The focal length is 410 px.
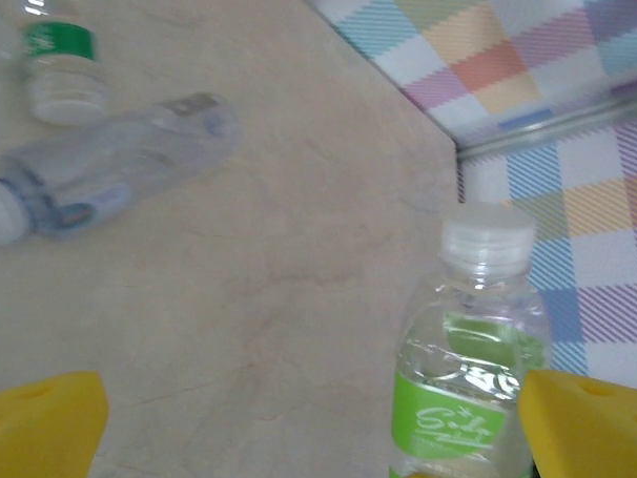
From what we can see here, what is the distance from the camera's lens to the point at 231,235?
36.0cm

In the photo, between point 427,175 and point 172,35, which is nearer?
point 172,35

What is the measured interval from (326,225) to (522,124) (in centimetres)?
51.5

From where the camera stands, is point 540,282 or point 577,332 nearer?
point 577,332

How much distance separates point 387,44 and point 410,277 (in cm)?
33.1

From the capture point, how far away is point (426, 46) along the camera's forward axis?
583 millimetres

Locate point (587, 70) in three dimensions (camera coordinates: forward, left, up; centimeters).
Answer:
(63.0, -40.8, 25.6)

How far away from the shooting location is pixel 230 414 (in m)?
0.331

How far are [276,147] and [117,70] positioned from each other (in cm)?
16.5

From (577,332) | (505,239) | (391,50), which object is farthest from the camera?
(577,332)

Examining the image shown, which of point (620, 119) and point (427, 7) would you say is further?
point (620, 119)

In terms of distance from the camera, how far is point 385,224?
56.4 centimetres

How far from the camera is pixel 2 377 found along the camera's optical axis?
0.222m

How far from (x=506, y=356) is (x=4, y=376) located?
0.255m

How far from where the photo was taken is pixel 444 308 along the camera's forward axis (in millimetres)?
165

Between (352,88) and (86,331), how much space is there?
0.439m

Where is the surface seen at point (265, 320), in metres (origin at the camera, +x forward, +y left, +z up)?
(0.375, 0.048, -0.074)

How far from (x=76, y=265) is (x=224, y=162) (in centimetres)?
15.4

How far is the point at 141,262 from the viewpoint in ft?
0.962

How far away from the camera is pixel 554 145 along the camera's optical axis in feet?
2.487

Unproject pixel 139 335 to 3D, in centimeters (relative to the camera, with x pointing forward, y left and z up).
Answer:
(28.4, 12.5, -6.7)

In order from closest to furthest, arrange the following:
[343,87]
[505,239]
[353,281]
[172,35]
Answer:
1. [505,239]
2. [172,35]
3. [353,281]
4. [343,87]

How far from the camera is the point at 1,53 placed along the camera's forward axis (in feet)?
0.802
